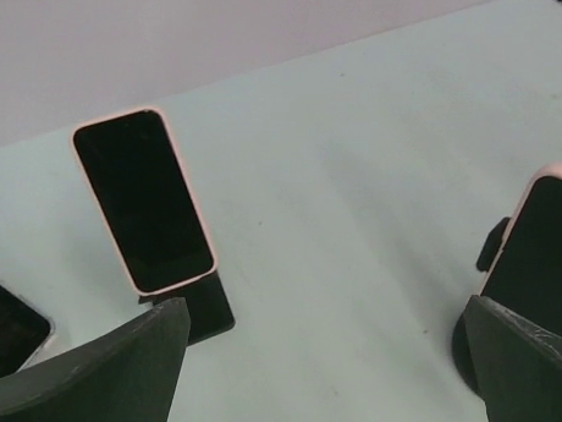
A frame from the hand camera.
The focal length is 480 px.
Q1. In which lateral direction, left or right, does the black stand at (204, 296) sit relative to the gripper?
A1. left

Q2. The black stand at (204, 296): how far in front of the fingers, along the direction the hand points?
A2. 7.2 in

